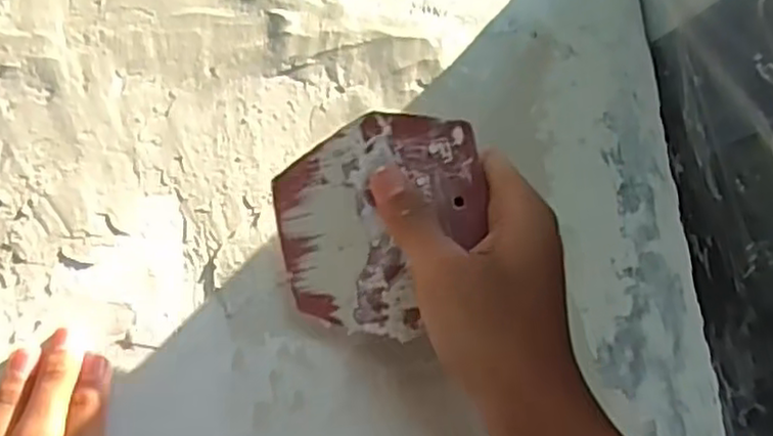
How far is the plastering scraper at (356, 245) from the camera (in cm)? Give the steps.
Edges: (379, 111), (379, 335)
Actual span ≈ 10.0 cm
Span in the image = 335 - 111 = 224 px
Focal length ≈ 730 px
Depth = focal length * actual span / span in the image = 730 * 10.0 / 224 = 32.6 cm
